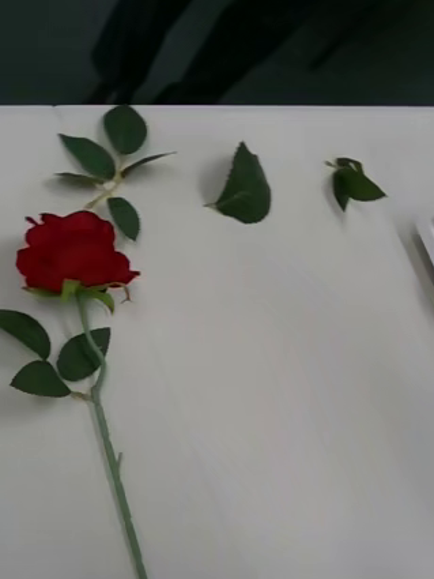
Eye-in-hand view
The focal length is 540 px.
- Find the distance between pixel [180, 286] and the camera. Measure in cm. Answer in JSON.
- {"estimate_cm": 52.0}
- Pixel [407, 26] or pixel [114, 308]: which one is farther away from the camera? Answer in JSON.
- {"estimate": "pixel [407, 26]"}
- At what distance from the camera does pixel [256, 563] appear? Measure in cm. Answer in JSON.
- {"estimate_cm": 45.4}
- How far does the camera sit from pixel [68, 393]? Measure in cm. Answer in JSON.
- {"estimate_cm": 41.0}
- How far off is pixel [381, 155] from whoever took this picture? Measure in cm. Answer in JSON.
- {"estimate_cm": 79.0}
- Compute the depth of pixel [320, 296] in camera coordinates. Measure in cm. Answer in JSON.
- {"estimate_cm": 61.8}
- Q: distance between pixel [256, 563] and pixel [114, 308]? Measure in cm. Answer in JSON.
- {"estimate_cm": 26.0}
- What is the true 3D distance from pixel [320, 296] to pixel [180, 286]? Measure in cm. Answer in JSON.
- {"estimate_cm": 18.4}
